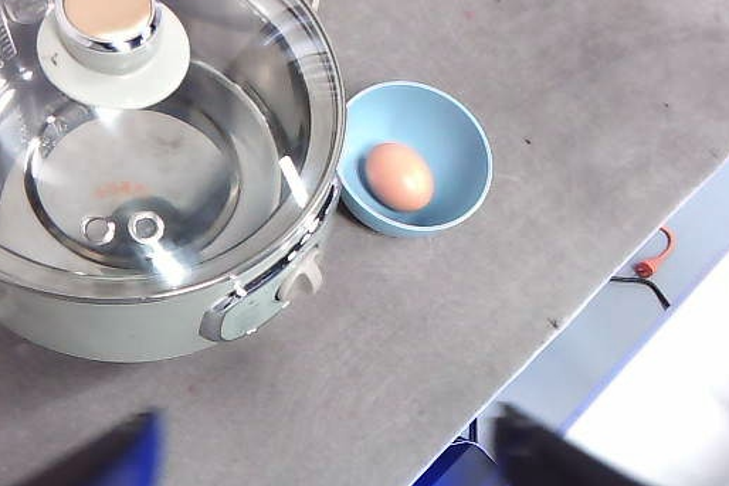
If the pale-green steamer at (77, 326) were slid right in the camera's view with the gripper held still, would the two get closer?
Yes.
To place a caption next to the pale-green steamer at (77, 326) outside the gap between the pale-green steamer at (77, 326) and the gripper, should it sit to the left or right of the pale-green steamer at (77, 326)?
Left.
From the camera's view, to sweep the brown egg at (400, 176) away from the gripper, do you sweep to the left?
No.
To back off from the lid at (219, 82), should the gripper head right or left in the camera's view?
Right.
